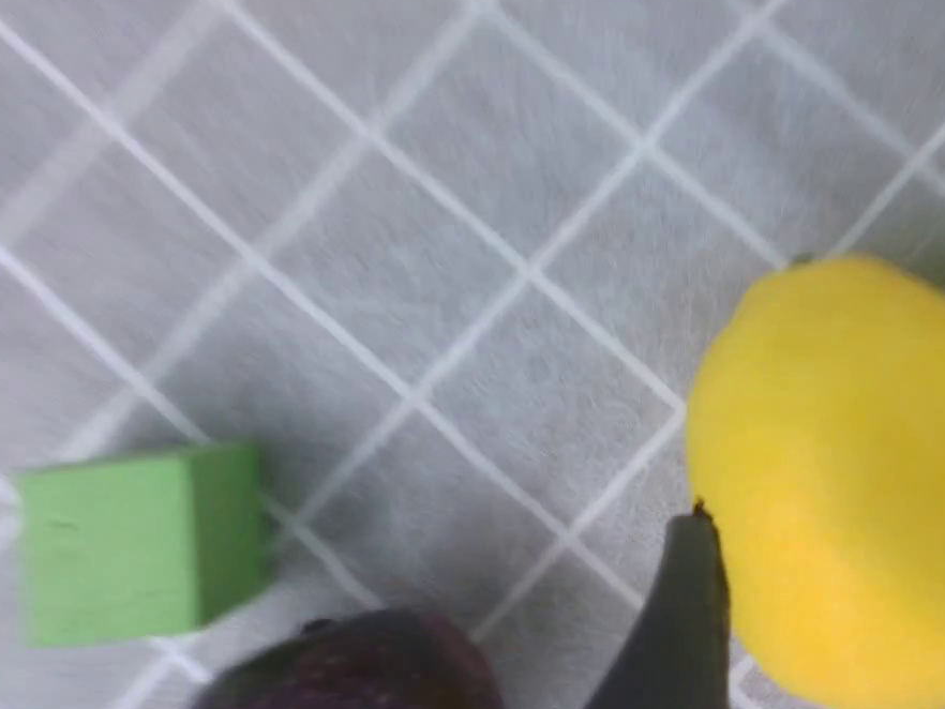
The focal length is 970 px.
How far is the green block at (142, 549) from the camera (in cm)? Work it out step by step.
Actual size ≈ 3.5 cm
Edge pixels: (132, 456), (153, 634)
Size in the image = sqrt((153 - 132)^2 + (634 - 456)^2) = 179 px
Depth = focal length * actual size / size in the image = 970 * 3.5 / 179 = 19.0 cm
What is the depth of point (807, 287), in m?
0.18
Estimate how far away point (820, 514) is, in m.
0.16
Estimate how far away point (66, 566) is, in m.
0.19
